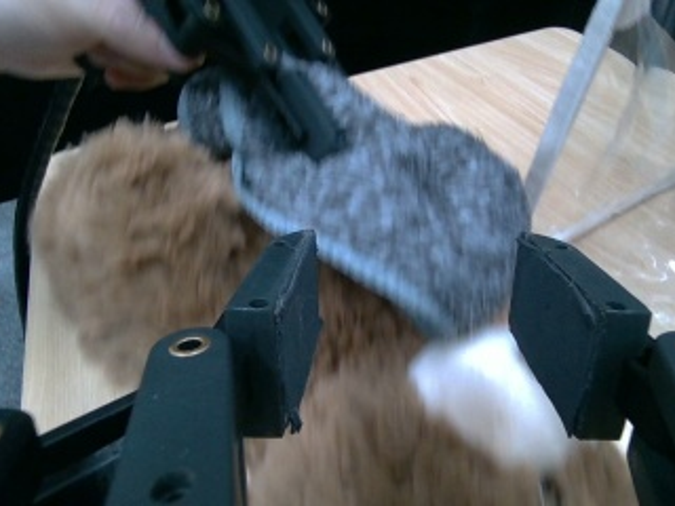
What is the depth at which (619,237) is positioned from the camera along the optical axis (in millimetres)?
294

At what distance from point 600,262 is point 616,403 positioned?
0.797 ft

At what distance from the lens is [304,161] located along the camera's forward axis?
0.542 ft

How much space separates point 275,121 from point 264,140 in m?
0.012

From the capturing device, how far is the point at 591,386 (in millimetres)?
72

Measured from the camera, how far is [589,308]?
0.072 meters

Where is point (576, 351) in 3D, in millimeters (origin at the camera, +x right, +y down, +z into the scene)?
(41, 17, 75)

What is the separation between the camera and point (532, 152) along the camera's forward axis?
0.369 metres

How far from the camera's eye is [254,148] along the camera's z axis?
164mm

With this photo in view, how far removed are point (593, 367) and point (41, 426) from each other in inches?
10.62

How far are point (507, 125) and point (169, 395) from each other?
40.4 centimetres

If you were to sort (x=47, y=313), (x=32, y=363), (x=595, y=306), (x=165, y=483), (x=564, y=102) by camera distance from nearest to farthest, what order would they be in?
1. (x=165, y=483)
2. (x=595, y=306)
3. (x=564, y=102)
4. (x=32, y=363)
5. (x=47, y=313)

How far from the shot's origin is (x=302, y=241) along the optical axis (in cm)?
10.2

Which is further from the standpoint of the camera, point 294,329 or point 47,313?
point 47,313

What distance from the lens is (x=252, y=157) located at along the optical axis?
163 mm

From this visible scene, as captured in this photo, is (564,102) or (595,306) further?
(564,102)

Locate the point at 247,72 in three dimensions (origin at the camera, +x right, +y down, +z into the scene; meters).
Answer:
(-0.030, -0.062, 0.161)

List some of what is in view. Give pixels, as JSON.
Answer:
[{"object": "plush", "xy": [131, 235]}]
